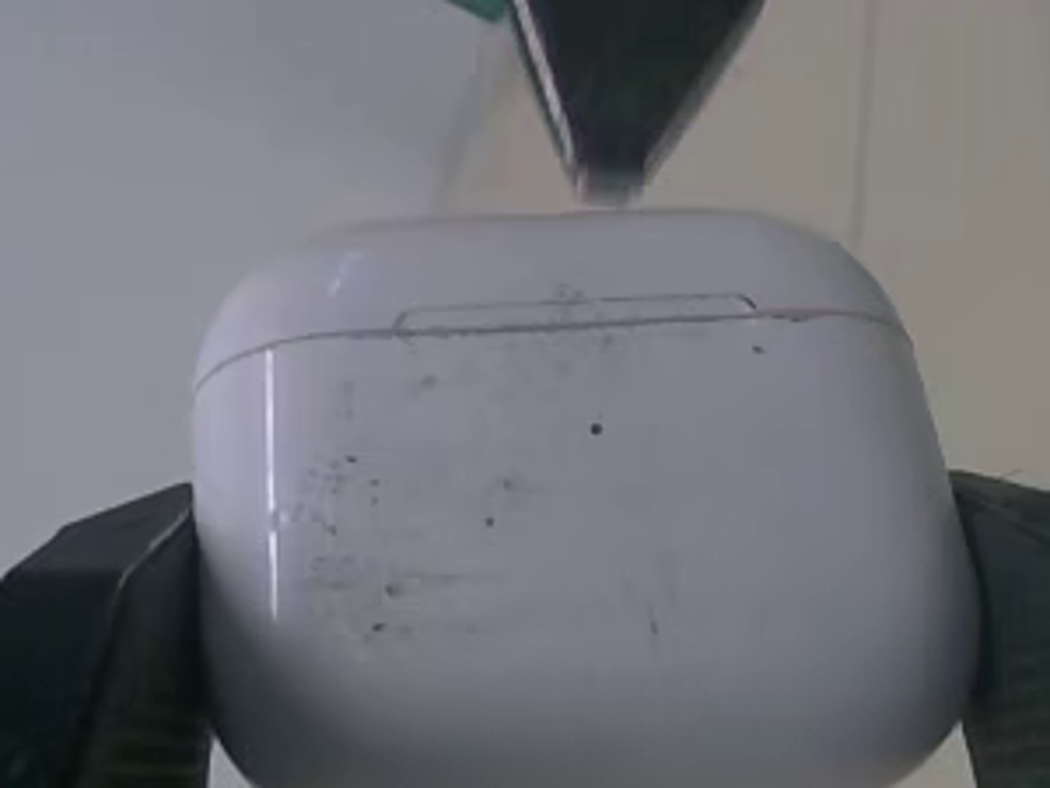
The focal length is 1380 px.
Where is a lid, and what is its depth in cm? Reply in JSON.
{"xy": [589, 267], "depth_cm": 9.5}
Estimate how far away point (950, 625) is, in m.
0.088
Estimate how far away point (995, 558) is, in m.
0.089
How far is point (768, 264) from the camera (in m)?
0.096
